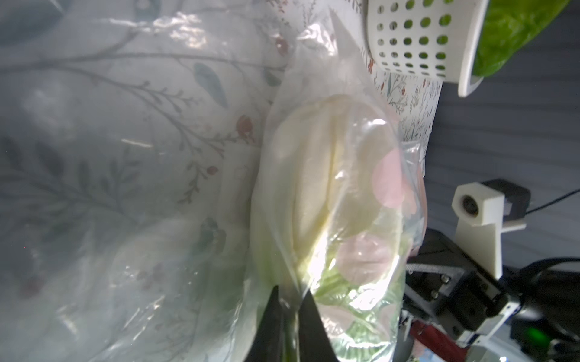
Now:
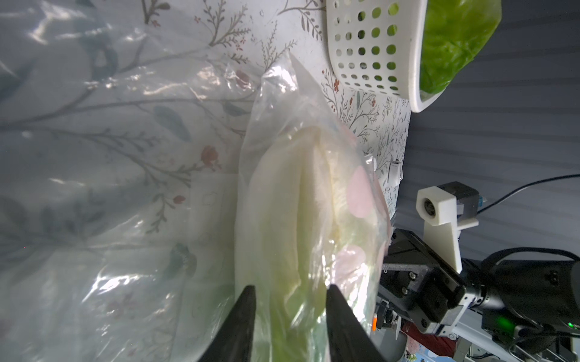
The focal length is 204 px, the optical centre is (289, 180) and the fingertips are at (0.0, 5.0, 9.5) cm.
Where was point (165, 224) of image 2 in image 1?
[197, 195]
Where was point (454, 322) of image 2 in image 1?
[491, 332]
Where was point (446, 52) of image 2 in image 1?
[503, 28]
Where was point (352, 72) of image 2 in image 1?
[393, 49]
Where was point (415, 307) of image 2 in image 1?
[445, 312]
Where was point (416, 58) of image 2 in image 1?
[478, 27]
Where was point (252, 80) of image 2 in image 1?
[291, 48]
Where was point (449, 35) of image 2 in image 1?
[512, 7]
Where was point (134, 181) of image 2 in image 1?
[170, 144]
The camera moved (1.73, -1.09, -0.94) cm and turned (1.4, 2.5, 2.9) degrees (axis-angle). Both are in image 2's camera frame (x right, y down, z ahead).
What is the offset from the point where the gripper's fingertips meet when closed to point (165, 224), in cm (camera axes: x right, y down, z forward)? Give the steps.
Match in image 1: (197, 195)
Lens distortion: small
Without the rotation = (197, 195) rotated by (-1.4, -2.5, -2.9) degrees = (187, 205)
Disparity in x = 187 - 165 = 22 px
Pixels from centre = 187 - 289 = -102 px
Depth = (focal length * move right - pixels from centre * move ahead) / disparity = (204 * 1.73 - (-102) * (-0.94)) / 22 = (352.92 - 95.88) / 22 = 257.04 / 22 = 11.7 cm
Right of the camera: about -7.2 cm
Down from the camera: about 2.4 cm
Offset = (right, down, depth) - fingertips = (-7.2, 2.4, 11.7) - (0.0, 5.0, 9.5) = (-7.2, -2.6, 2.2) cm
Is that point where the fingertips would close? no
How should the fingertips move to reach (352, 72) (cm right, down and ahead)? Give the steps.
Match in image 1: (393, 49)
Lens distortion: small
Without the rotation = (393, 49) rotated by (-1.4, -2.5, -2.9) degrees = (374, 54)
Disparity in x = 374 - 352 = 22 px
Pixels from centre = 374 - 289 = 85 px
Depth = (focal length * move right - pixels from centre * move ahead) / disparity = (204 * 1.73 - 85 * (-0.94)) / 22 = (352.92 - (-79.9)) / 22 = 432.82 / 22 = 19.7 cm
Right of the camera: about 6.1 cm
Down from the camera: about -9.8 cm
Offset = (right, down, depth) - fingertips = (6.1, -9.8, 19.7) - (0.0, 5.0, 9.5) = (6.1, -14.8, 10.2) cm
Is that point where the fingertips would close? no
